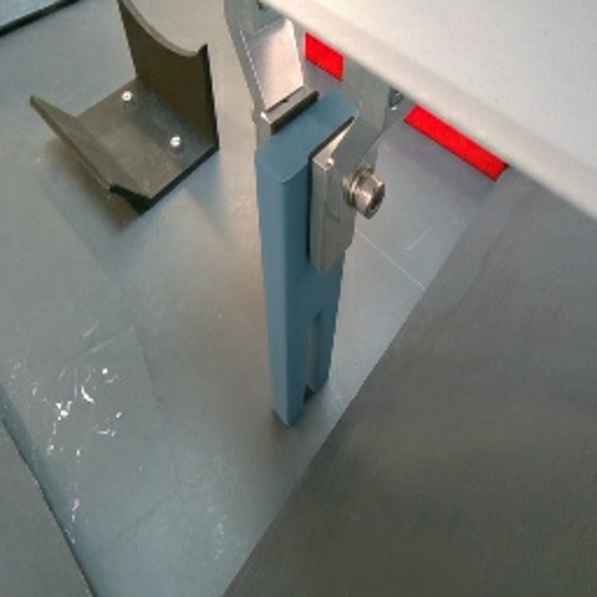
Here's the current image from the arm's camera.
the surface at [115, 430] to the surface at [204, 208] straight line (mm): 149
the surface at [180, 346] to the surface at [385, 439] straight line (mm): 145
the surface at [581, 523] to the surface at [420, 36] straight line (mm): 122
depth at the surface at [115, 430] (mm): 228
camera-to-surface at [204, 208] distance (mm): 308
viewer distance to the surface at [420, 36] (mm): 69
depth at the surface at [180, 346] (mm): 254
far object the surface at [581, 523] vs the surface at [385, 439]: surface at [385, 439]
